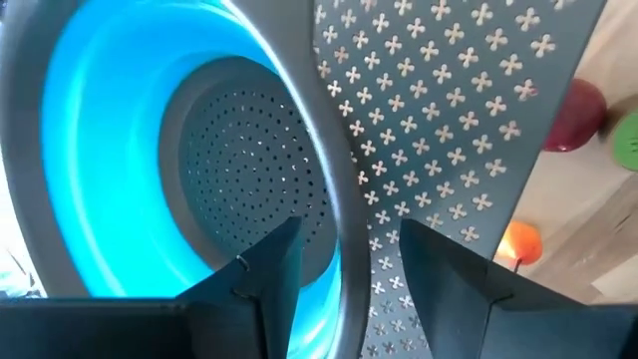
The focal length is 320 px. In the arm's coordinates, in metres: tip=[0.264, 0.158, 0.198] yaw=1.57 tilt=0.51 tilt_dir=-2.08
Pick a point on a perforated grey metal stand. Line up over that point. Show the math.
Perforated grey metal stand: at (446, 73)
Spot straight below the gripper: (391, 209)
Offset right in the picture ≈ 0.024 m
Offset up in the picture ≈ 0.061 m
Picture right, in the arm's axes = (cos(yaw), sin(yaw)) = (cos(1.57), sin(1.57)) = (0.001, 1.000)
Picture up, in the arm's axes = (-sin(yaw), cos(yaw)) = (-1.000, 0.001)
Move = offset right × picture right + offset up × picture up = 0.024 × (0.001, 1.000) + 0.061 × (-1.000, 0.001) = (-0.061, 0.024) m
New position = tip + move = (0.264, 0.158) + (-0.061, 0.024) = (0.203, 0.182) m
Distance to move = √((-0.061)² + 0.024²) = 0.066 m
Lined up to begin with (within 0.02 m)? 0.066 ≥ 0.02, so no
